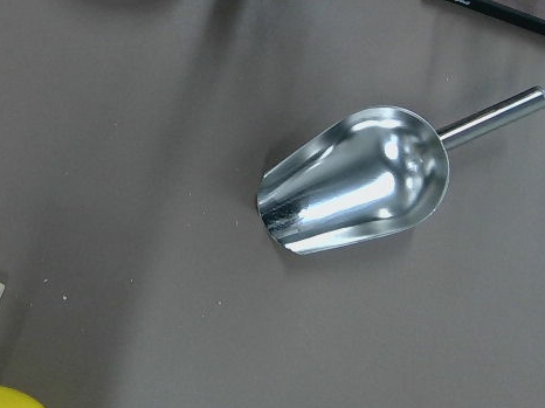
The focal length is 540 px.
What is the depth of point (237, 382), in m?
0.405
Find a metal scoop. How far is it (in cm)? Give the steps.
Location: (367, 179)
Endpoints: (388, 107), (425, 219)
Size in pixels = sqrt((425 - 388)**2 + (219 - 107)**2) = 118 px
Real size ~ 9.0 cm
Depth = focal length * real size / size in pixels = 540 * 9.0 / 118 = 41.2 cm
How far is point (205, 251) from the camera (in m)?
0.422
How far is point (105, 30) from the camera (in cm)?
45.1
